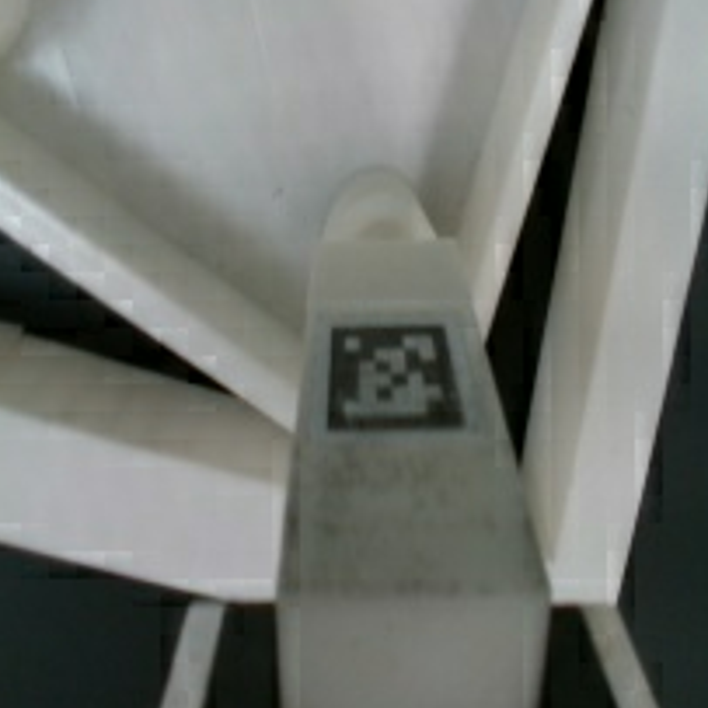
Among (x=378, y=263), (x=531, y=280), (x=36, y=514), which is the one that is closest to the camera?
(x=378, y=263)

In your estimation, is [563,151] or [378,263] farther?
[563,151]

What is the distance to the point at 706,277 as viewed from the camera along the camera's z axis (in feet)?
0.542

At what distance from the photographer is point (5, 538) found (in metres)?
0.139

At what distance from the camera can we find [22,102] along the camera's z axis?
145 mm

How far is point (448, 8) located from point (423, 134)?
19 mm

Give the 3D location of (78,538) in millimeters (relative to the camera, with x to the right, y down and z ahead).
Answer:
(-69, 26, 140)

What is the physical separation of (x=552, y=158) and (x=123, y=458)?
0.405 ft

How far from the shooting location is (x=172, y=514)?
14.0 cm

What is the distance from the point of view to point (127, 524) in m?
0.140

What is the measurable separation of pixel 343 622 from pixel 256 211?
0.340ft

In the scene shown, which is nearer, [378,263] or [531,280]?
[378,263]

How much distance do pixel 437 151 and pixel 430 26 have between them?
0.019 metres

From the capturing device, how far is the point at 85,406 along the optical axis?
0.468ft

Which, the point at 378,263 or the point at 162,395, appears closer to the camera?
the point at 378,263

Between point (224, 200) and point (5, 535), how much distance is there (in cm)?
7.2

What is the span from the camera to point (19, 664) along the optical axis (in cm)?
17.6

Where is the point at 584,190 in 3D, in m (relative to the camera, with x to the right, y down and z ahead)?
(0.061, -0.024, 0.145)

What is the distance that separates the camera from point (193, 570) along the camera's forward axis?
0.143 m

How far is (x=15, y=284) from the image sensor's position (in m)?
0.155

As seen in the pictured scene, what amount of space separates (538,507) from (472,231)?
0.044 metres

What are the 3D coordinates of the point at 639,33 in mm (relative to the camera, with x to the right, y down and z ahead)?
(66, -42, 127)

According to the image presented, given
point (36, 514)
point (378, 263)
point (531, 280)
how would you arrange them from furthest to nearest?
point (531, 280), point (36, 514), point (378, 263)
